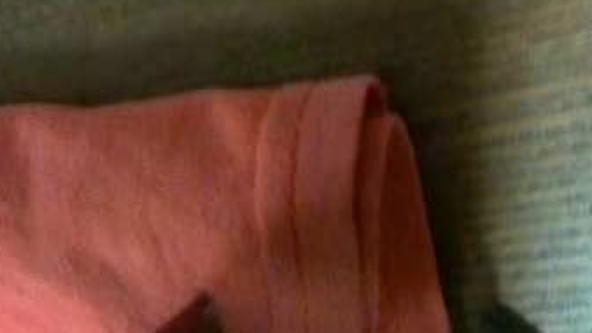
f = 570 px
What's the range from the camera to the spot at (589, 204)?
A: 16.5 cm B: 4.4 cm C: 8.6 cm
C
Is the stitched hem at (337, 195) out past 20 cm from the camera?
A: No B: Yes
A
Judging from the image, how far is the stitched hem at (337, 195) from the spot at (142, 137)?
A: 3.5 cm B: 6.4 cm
A
